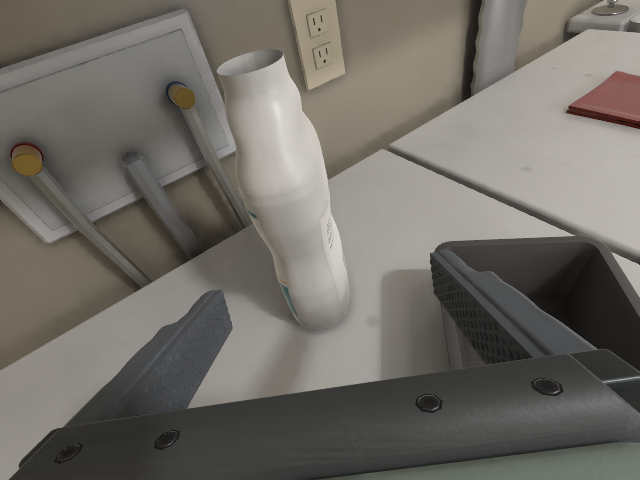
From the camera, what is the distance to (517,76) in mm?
654

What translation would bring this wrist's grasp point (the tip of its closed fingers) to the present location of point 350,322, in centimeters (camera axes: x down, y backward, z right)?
(5.5, -15.8, 2.6)

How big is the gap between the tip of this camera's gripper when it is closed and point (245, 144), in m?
0.111

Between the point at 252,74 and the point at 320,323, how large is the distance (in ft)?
0.731

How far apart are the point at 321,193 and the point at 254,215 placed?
5.1cm

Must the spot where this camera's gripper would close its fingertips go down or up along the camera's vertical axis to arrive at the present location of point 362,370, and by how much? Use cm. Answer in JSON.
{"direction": "down", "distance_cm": 8.8}

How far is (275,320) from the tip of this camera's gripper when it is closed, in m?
0.193

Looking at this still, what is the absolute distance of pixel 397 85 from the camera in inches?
23.60

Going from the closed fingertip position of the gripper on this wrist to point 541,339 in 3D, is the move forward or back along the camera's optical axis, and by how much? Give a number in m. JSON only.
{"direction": "back", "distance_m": 0.094}

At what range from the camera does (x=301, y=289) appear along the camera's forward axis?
0.296m

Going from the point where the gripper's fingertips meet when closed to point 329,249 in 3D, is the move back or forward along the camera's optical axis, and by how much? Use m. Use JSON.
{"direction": "forward", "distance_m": 0.107}

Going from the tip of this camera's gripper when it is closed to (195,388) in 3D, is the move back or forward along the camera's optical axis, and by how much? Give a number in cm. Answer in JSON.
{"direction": "back", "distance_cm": 4.4}

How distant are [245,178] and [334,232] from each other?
0.366 feet

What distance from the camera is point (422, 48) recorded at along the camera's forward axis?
1.938 feet

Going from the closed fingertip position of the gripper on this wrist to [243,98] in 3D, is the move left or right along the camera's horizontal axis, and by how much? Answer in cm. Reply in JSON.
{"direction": "left", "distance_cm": 5.2}

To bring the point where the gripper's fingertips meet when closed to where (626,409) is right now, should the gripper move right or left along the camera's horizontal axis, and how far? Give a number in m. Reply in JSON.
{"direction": "right", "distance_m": 0.044}

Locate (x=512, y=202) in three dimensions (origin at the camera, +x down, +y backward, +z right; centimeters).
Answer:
(-4.7, -42.5, 23.9)

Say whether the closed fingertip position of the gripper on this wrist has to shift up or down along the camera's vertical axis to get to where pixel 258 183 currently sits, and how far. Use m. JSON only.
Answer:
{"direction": "up", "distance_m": 0.065}

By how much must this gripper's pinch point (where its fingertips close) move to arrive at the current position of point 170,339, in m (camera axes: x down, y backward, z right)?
(0.011, 0.049, -0.063)

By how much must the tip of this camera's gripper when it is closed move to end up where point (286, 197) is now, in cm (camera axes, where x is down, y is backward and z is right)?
(-5.6, -4.4, -2.6)
